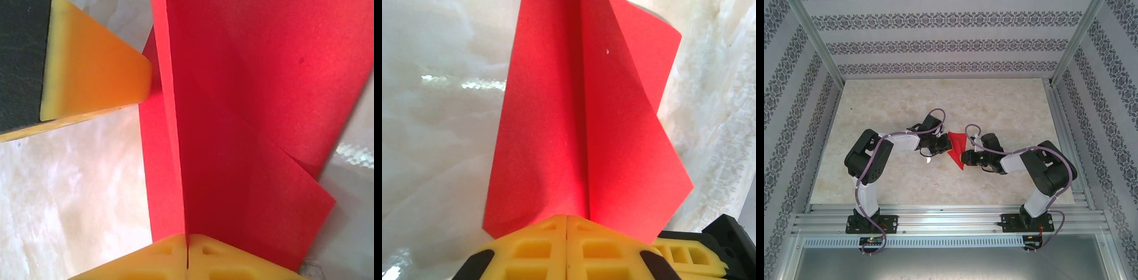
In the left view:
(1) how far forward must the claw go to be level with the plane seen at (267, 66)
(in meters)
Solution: Around 0.024 meters to go.
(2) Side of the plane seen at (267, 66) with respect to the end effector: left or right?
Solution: Right, as far as I can tell.
